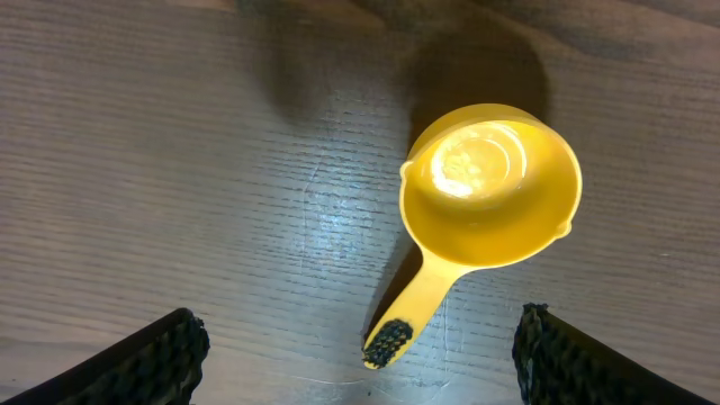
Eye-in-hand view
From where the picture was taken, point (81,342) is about 0.212 m away.
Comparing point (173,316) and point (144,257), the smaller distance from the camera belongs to point (173,316).
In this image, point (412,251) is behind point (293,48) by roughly 0.032 m.
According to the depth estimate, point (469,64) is 0.147 m from the camera.
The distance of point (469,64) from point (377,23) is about 0.040 m.
